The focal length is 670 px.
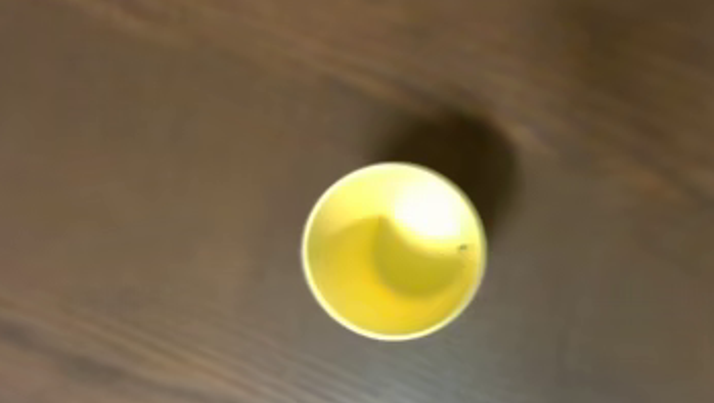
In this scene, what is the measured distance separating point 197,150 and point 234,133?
2.3cm

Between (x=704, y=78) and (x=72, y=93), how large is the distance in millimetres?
356

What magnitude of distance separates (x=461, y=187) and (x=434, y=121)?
3.9 centimetres

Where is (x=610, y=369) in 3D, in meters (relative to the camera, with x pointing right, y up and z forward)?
(0.136, -0.090, 0.336)

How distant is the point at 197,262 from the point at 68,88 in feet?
0.416

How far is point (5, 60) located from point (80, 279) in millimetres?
136

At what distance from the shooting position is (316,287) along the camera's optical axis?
29.1cm

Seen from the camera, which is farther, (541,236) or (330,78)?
(330,78)

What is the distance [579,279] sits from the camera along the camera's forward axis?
34.5 centimetres

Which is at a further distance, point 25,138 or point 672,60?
point 25,138

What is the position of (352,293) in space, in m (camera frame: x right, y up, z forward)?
(-0.001, -0.045, 0.323)

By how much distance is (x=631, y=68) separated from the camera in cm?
34.8

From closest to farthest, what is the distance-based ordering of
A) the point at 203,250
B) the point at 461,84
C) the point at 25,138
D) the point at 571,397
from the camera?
the point at 571,397 < the point at 461,84 < the point at 203,250 < the point at 25,138

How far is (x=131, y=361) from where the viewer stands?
1.304 feet

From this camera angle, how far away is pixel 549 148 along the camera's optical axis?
0.355m

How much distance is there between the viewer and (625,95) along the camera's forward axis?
34.8 centimetres

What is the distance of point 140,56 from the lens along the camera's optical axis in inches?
16.22

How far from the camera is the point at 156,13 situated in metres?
0.412

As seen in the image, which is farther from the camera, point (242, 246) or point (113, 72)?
point (113, 72)

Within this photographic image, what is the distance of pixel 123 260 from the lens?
404 millimetres

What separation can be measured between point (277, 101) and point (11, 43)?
6.42 inches

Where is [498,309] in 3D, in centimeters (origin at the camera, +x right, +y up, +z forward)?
(7.7, -5.9, 35.3)

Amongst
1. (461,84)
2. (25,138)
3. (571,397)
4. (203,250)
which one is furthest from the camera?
(25,138)
